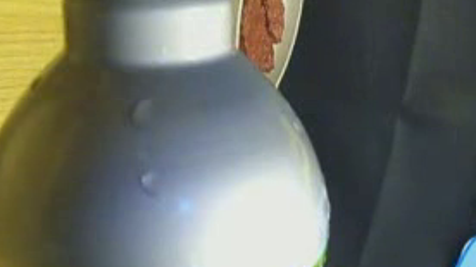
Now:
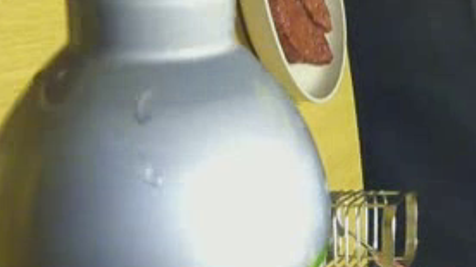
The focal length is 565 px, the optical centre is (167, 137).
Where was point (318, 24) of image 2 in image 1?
[271, 34]
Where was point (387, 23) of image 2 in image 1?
[324, 49]
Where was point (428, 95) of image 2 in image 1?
[336, 126]
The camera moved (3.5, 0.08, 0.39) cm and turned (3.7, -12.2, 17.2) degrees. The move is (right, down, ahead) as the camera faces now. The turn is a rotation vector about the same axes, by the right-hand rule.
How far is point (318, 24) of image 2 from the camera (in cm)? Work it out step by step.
In image 1: (271, 34)
Lens distortion: too large to triangulate
Depth ≈ 52.8 cm
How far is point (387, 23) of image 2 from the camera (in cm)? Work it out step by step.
In image 1: (324, 49)
Lens distortion: too large to triangulate
Depth ≈ 71.8 cm
